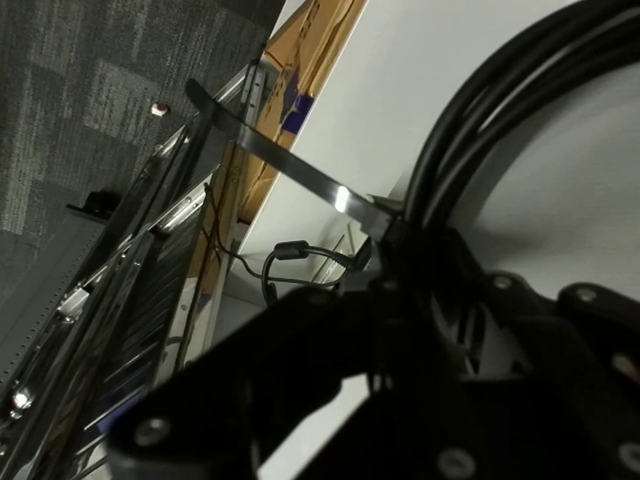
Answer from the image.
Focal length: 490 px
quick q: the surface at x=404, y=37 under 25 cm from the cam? no
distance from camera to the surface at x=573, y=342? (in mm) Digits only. 95
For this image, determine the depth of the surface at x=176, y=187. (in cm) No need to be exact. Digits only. 93
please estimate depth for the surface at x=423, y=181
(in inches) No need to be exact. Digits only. 6
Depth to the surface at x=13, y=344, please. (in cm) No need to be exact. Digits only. 112
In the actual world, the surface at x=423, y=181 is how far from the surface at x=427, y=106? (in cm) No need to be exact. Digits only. 34
